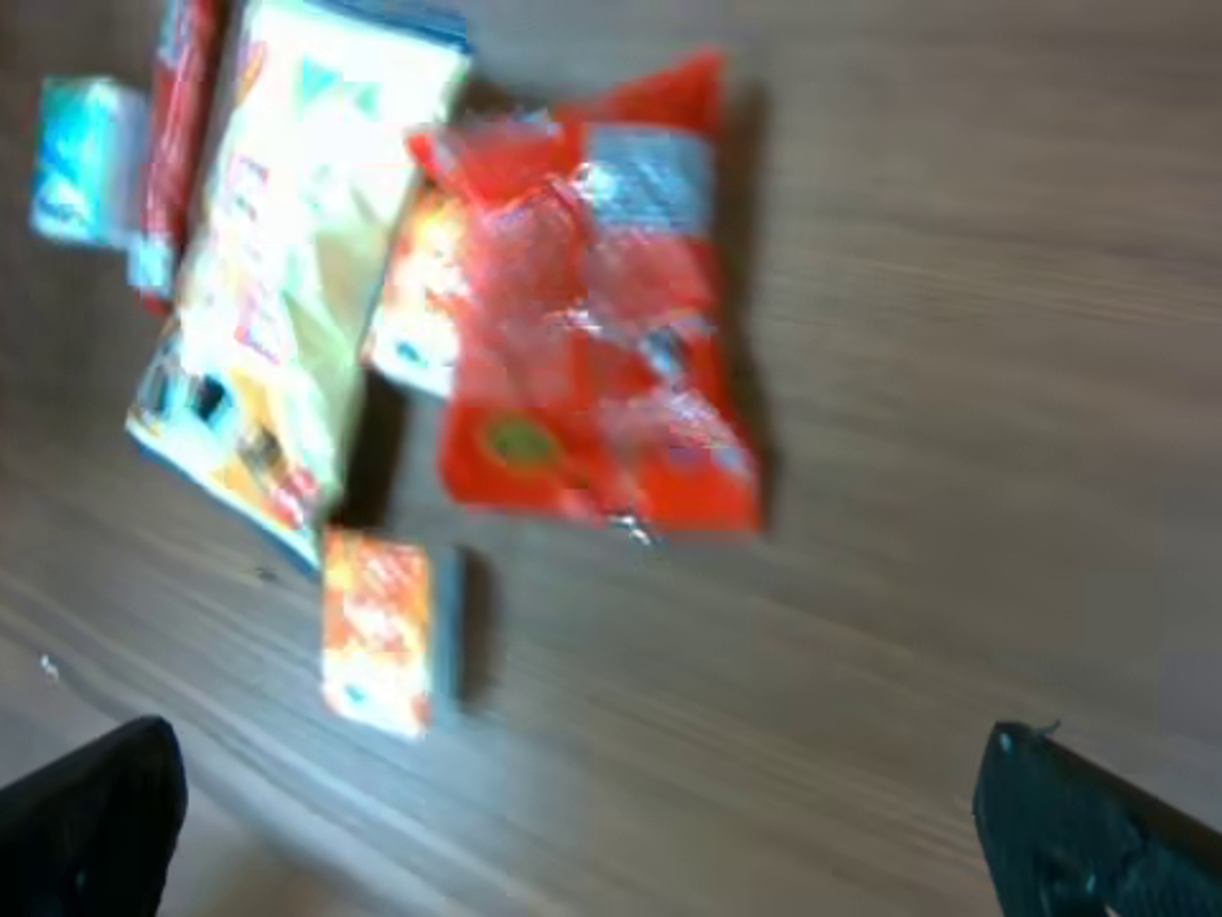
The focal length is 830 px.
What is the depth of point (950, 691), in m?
0.267
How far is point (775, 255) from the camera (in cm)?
28.7
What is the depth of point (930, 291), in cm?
26.8
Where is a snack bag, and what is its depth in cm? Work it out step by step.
Location: (591, 436)
Edge pixels: (567, 104), (604, 521)
Span in the image = √((604 - 567)² + (521 - 104)²) = 419 px
Real span ≈ 13.8 cm
Depth = focal length · real span / span in the image = 830 · 13.8 / 419 = 27.3 cm
